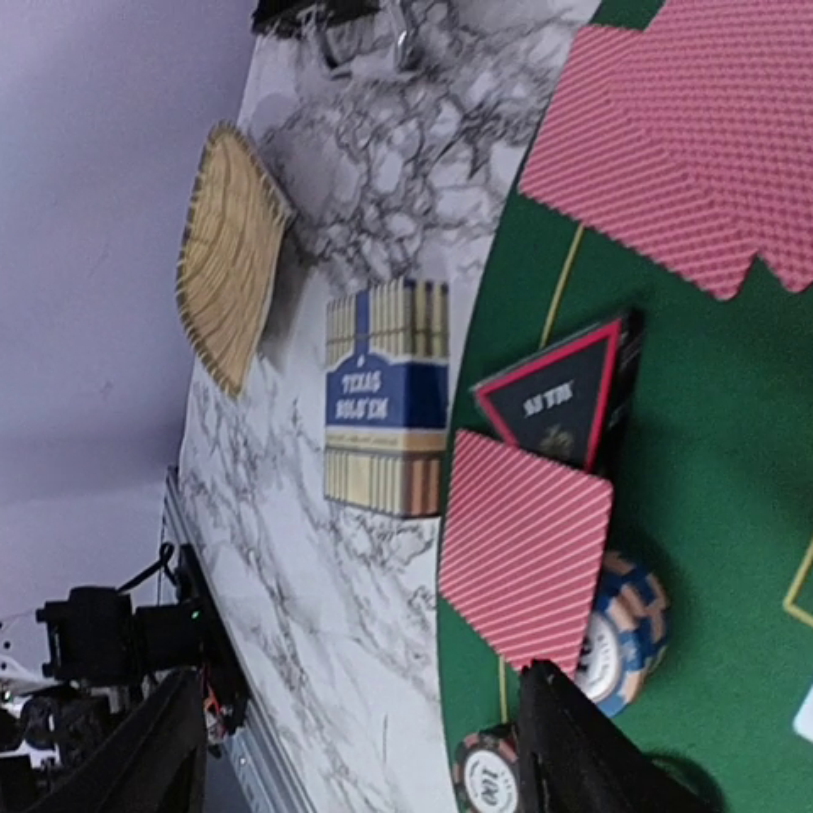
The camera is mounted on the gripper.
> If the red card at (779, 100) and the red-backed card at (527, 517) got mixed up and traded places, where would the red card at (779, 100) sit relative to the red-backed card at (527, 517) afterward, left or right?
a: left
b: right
a
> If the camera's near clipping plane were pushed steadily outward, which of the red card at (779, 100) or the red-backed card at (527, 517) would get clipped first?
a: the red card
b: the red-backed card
a
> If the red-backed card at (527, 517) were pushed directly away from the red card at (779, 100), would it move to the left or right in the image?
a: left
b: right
a
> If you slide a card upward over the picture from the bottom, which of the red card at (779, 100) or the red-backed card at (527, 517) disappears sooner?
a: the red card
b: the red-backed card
b
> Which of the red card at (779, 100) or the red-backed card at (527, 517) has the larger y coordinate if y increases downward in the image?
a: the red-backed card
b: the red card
a
